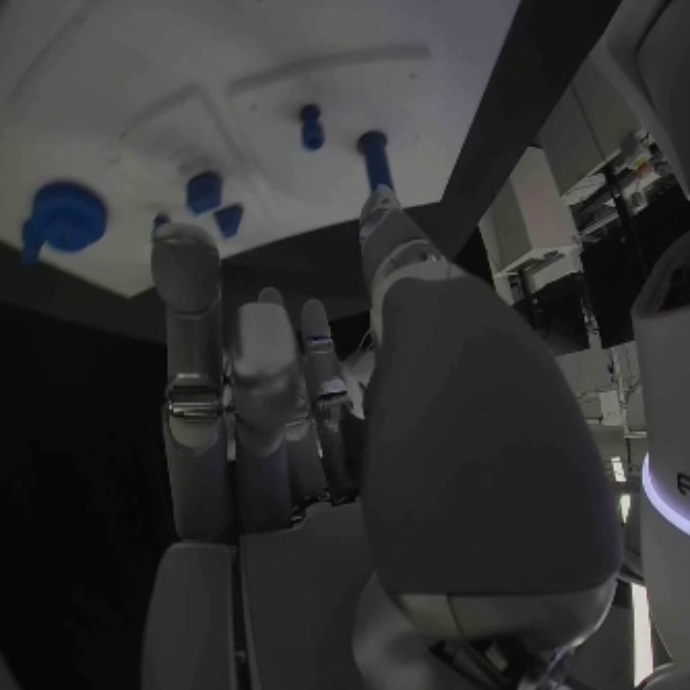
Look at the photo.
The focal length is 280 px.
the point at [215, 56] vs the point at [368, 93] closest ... The point at [215, 56].
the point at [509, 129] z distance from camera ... 18 cm.
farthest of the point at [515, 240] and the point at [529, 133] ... The point at [515, 240].
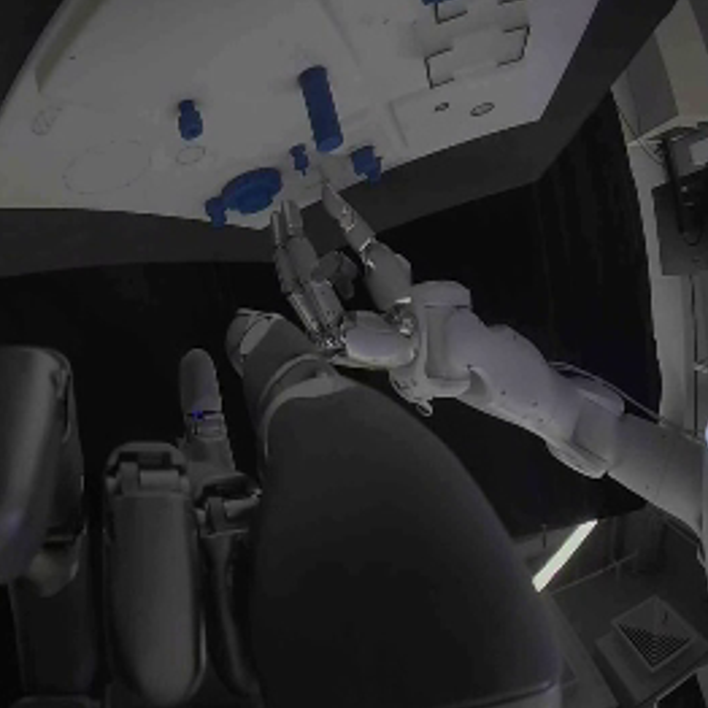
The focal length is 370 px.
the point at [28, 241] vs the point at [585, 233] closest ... The point at [28, 241].
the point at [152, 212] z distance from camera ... 30 cm.
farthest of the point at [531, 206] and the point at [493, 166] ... The point at [531, 206].
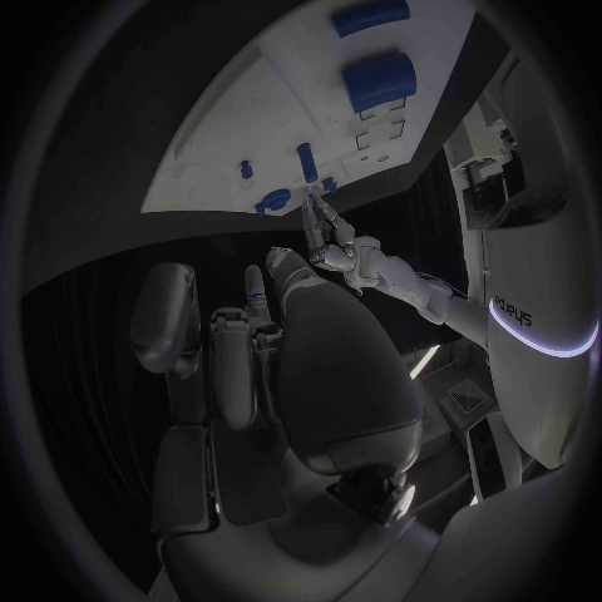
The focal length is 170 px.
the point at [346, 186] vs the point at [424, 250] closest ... The point at [346, 186].
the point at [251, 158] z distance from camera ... 16 cm.
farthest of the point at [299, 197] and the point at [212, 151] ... The point at [299, 197].
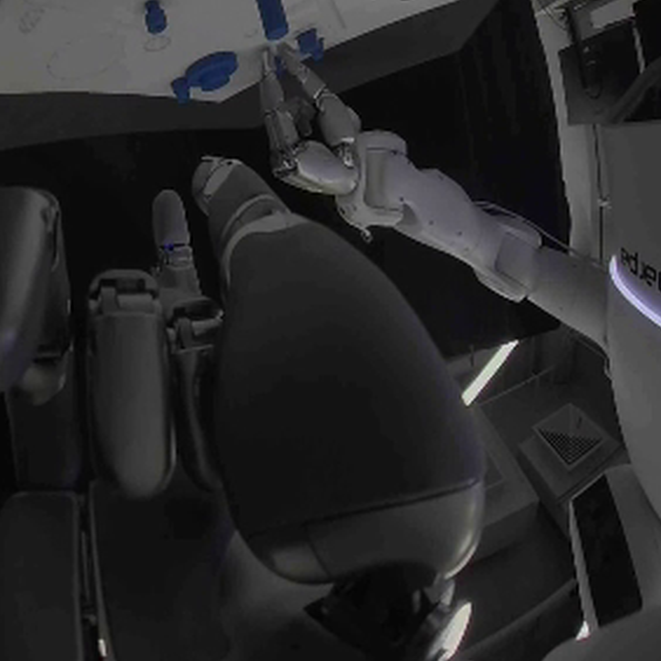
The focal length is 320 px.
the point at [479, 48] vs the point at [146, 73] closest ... The point at [146, 73].
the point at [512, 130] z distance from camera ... 124 cm.
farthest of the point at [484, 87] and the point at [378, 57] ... The point at [484, 87].
